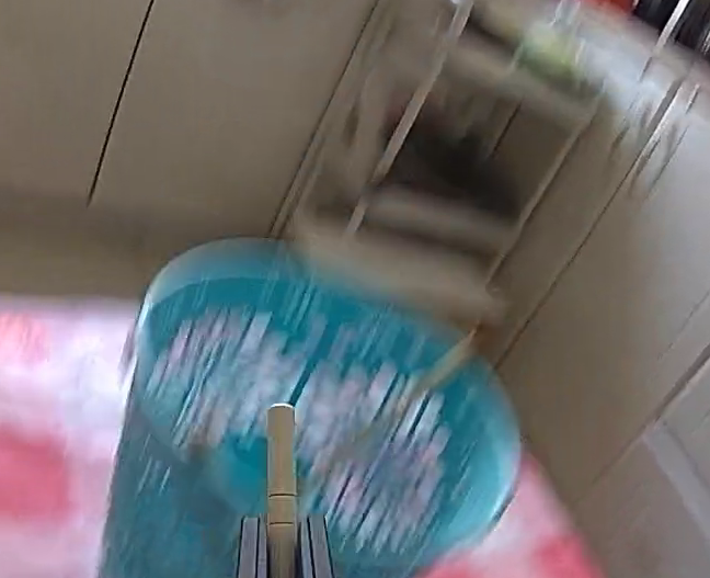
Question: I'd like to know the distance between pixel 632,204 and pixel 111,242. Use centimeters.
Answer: 96 cm.

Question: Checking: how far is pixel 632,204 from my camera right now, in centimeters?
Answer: 108 cm.

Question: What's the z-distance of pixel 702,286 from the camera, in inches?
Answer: 37 in.

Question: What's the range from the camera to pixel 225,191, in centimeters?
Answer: 126 cm.

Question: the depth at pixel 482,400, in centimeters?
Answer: 25 cm.

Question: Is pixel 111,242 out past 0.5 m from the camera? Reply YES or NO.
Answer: YES.

